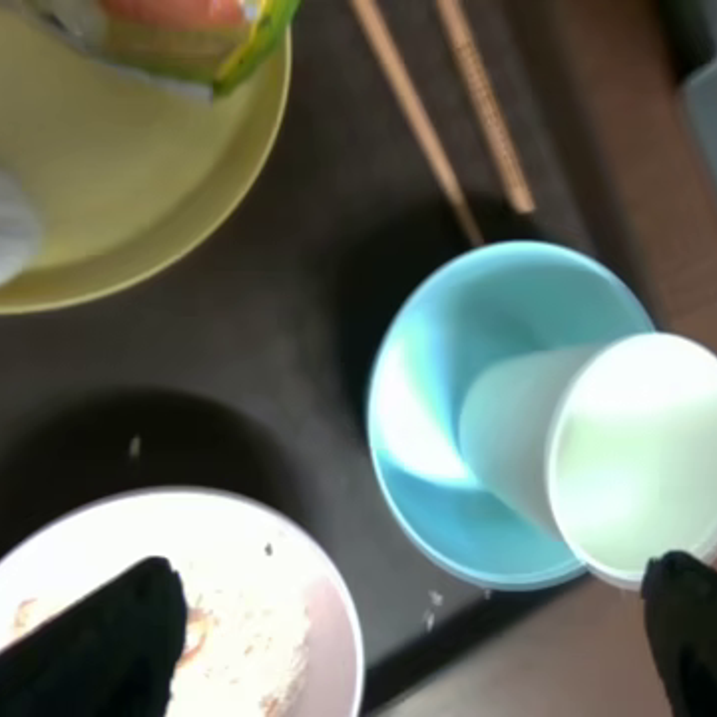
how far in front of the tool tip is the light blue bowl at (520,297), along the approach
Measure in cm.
Looks like 17.0 cm.
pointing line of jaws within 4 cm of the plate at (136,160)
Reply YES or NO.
NO.
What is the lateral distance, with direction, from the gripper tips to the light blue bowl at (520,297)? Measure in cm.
4.5 cm to the right, more or less.
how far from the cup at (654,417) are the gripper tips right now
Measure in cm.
The cup at (654,417) is 15.0 cm away.
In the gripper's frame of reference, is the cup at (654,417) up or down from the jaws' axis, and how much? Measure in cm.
Shift 4.1 cm down.
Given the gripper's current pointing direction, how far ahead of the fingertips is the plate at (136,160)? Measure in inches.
6.1 in.
